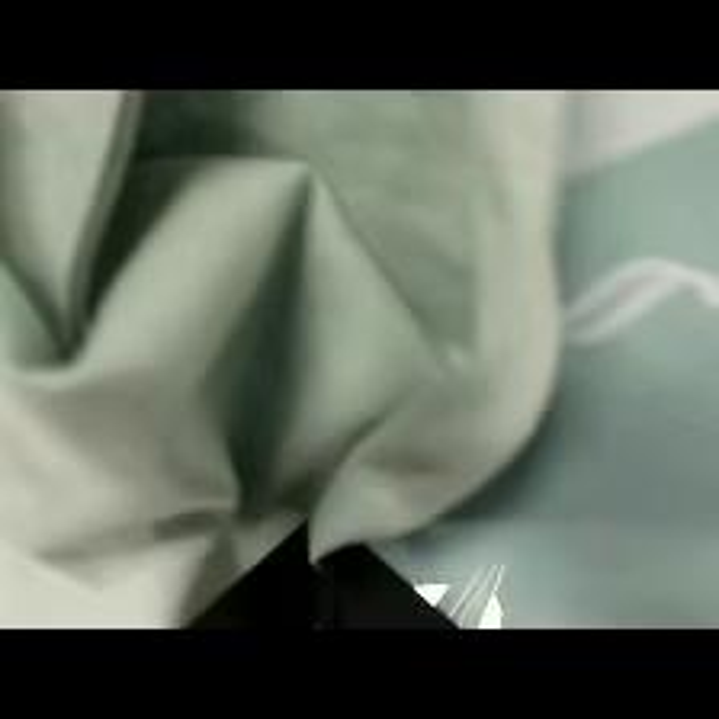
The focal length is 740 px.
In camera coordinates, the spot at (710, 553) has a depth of 5.3 in.
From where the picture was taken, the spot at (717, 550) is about 5.3 in away.
